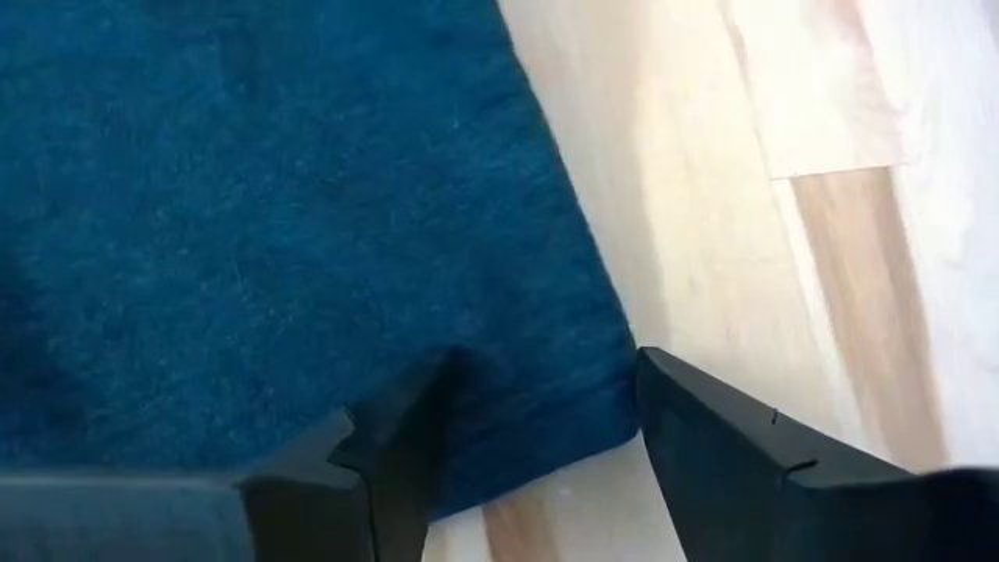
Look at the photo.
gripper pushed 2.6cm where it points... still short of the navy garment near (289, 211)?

no

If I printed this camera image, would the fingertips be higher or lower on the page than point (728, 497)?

The fingertips are higher in the camera image.

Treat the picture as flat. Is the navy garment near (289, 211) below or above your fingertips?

The navy garment near (289, 211) appears above the fingertips in the picture.

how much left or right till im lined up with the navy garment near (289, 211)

Approximately 5.6cm to the left.

